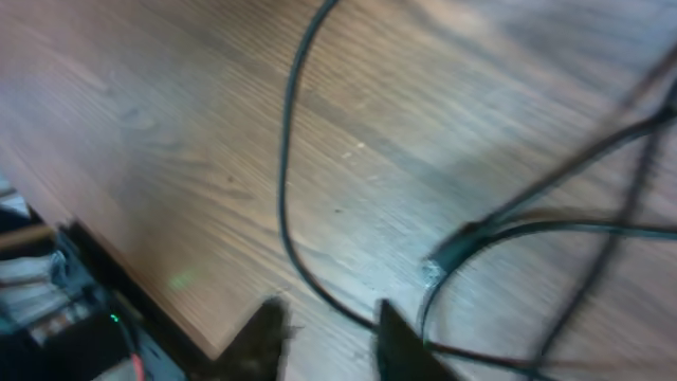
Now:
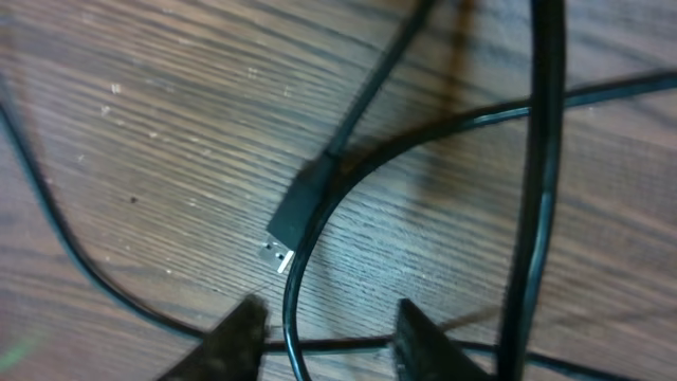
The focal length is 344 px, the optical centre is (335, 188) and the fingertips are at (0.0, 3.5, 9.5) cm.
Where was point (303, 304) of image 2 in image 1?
[427, 312]
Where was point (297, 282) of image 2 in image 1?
[431, 296]
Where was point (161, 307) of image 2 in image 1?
[324, 284]
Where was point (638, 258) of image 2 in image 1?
out of view
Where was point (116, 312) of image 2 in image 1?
[290, 278]
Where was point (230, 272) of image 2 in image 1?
[383, 275]
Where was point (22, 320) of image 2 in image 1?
[220, 261]
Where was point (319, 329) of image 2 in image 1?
[432, 334]
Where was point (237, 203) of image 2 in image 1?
[408, 234]
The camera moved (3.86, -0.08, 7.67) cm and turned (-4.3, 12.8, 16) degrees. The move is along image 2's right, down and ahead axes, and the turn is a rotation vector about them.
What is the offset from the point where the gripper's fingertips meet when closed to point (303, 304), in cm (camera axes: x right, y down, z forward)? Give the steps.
In image 1: (427, 312)
Lens distortion: small
With the camera's turn undone = (427, 312) rotated by (4.3, -12.8, -16) degrees = (373, 262)
Parallax in x = 373 − 303 = 70 px
Pixels from centre = 373 − 335 = 38 px
Depth = (focal length × move right − pixels from centre × move ahead) / parallax = (344 × 3.86 − 38 × 7.67) / 70 = (1327.84 − 291.46) / 70 = 1036.38 / 70 = 14.8 cm
Right of the camera = (x − centre x) × depth / focal length = (303 − 335) × 14.8 / 344 = -1.4 cm
Down from the camera = (y − centre y) × depth / focal length = (304 − 188) × 14.8 / 344 = 5.0 cm
Offset = (right, down, depth) − fingertips = (-1.4, 5.0, 14.8) − (0.0, 3.5, 9.5) = (-1.4, 1.5, 5.3) cm
Between the fingers? no
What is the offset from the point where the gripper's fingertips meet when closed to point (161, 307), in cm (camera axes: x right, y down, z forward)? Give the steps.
In image 1: (324, 284)
Lens distortion: small
With the camera's turn undone = (324, 284) rotated by (4.3, -12.8, -16) degrees = (271, 269)
Parallax in x = 271 − 161 = 110 px
Pixels from centre = 271 − 335 = -64 px
Depth = (focal length × move right − pixels from centre × move ahead) / parallax = (344 × 3.86 − (-64) × 7.67) / 110 = (1327.84 − (-490.88)) / 110 = 1818.72 / 110 = 16.5 cm
Right of the camera = (x − centre x) × depth / focal length = (161 − 335) × 16.5 / 344 = -8.3 cm
Down from the camera = (y − centre y) × depth / focal length = (307 − 188) × 16.5 / 344 = 5.7 cm
Offset = (right, down, depth) − fingertips = (-8.3, 5.7, 16.5) − (0.0, 3.5, 9.5) = (-8.3, 2.2, 7.0) cm
Between the fingers? no
